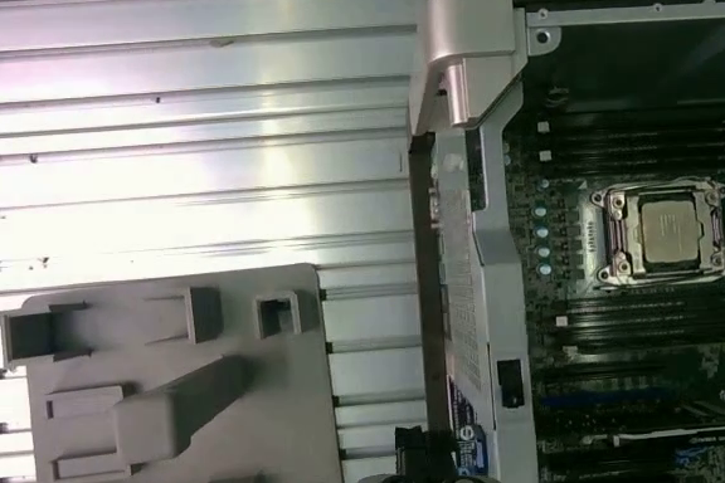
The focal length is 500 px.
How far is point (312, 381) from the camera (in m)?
0.362
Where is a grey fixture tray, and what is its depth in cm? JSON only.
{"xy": [296, 369], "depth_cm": 36.2}
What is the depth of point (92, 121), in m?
0.372
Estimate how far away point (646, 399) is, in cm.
34.5
